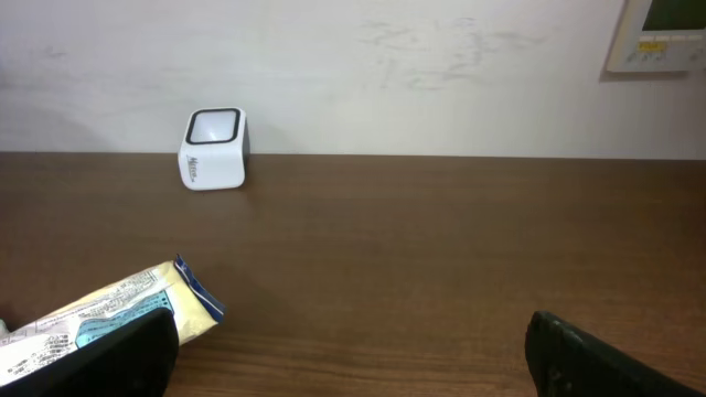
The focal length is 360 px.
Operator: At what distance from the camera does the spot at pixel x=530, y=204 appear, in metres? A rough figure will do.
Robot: 0.48 metres
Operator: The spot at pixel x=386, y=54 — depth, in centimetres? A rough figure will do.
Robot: 54 centimetres
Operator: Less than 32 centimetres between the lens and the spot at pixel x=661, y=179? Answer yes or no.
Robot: no
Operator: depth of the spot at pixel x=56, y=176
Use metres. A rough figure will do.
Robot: 0.58 metres
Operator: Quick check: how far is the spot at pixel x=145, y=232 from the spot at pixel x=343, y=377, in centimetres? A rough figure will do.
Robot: 31 centimetres
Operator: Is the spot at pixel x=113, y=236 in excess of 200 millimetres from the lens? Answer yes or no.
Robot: yes
